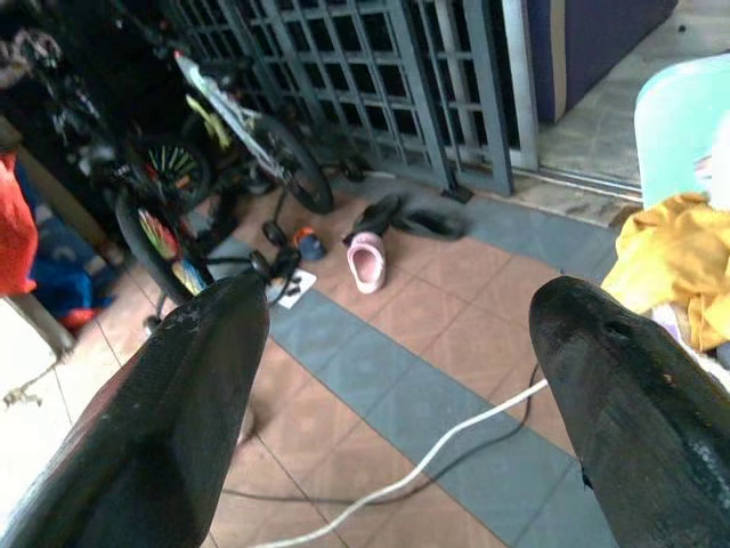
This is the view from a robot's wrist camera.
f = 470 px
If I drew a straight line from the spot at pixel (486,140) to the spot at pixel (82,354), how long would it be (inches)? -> My estimate is 54.6 inches.
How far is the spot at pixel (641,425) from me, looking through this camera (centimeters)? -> Close to 6.4 centimeters.
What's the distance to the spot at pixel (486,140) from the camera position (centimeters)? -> Roughly 125.0 centimeters from the viewpoint.
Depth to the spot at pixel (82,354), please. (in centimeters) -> It's about 143.2 centimeters away.
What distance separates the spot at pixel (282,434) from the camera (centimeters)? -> Roughly 101.4 centimeters from the viewpoint.
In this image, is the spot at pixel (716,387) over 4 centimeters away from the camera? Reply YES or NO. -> YES
